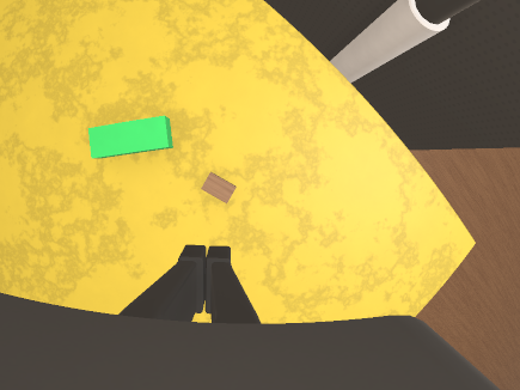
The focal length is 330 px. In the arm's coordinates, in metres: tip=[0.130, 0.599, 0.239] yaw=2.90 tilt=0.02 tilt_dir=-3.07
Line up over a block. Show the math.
Block: at (219, 187)
Going straight down, the gripper lands at: (219, 195)
Offset right in the picture ~ 0.000 m
Offset up in the picture ~ 0.011 m
Picture right, in the arm's axes = (cos(yaw), sin(yaw)) = (cos(2.90), sin(2.90)) = (-0.971, 0.239)
Picture up, in the arm's axes = (-sin(yaw), cos(yaw)) = (-0.239, -0.971)
Move = offset right * picture right + offset up * picture up = 0.000 * (-0.971, 0.239) + 0.011 * (-0.239, -0.971) = (-0.003, -0.011) m
New position = tip + move = (0.130, 0.599) + (-0.003, -0.011) = (0.127, 0.588) m
Distance to move = sqrt((-0.003)**2 + (-0.011)**2) = 0.011 m
Already lined up (within 0.02 m)? 0.011 < 0.02, so yes
